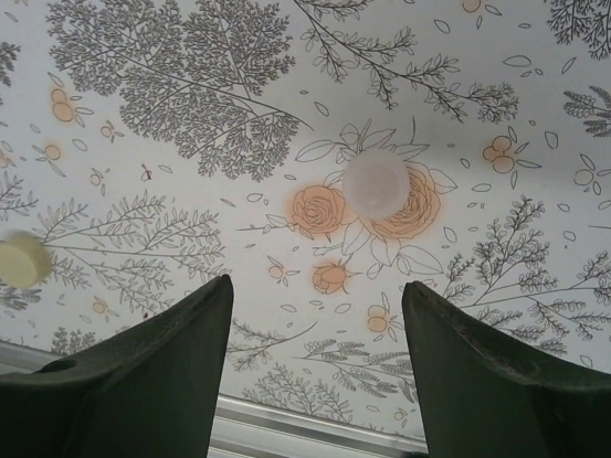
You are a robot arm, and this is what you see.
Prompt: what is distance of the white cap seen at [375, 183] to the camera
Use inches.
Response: That's 8.1 inches.

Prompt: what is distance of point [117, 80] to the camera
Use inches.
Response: That's 8.6 inches.

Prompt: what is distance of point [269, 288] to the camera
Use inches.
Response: That's 9.7 inches.

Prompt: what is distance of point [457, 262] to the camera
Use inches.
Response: That's 8.7 inches.

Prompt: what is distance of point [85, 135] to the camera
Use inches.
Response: That's 9.1 inches.

